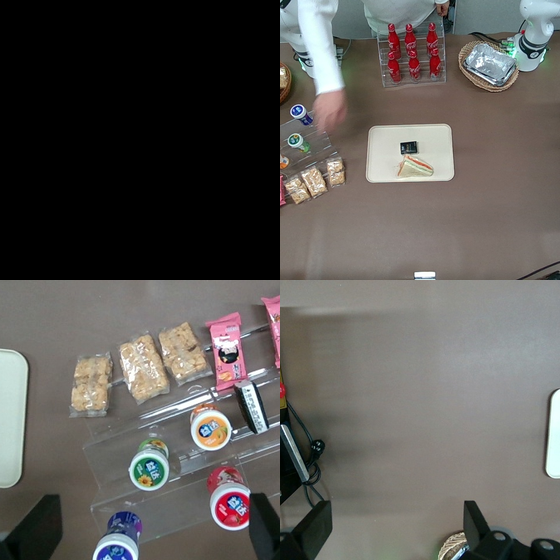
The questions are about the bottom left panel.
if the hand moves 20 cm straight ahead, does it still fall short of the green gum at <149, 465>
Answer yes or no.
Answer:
Yes.
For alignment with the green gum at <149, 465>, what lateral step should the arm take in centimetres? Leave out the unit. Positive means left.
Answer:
+3.1
